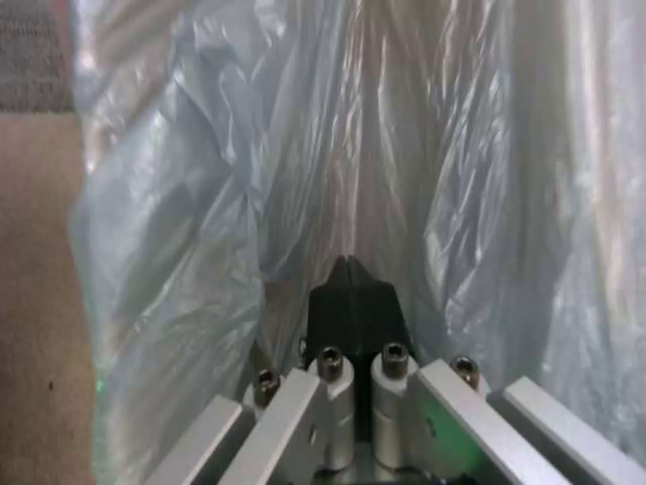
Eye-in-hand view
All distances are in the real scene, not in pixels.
Straight-line distance, the point at column 451, row 104 to the point at column 418, row 50: 3 cm.
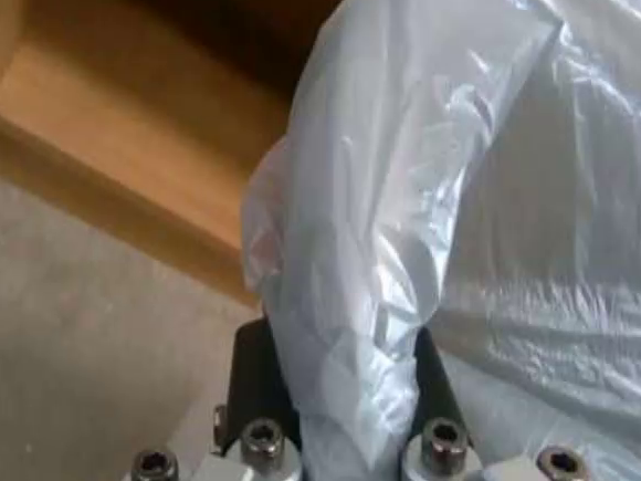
Straight-line distance, the point at column 136, row 348 to the point at column 132, row 407: 4 cm.
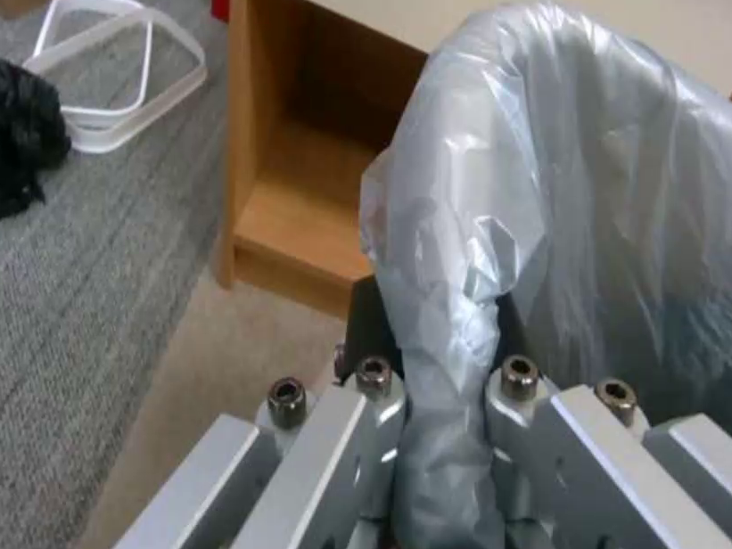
Straight-line distance, the point at column 194, row 83 to the point at column 567, row 53: 69 cm.
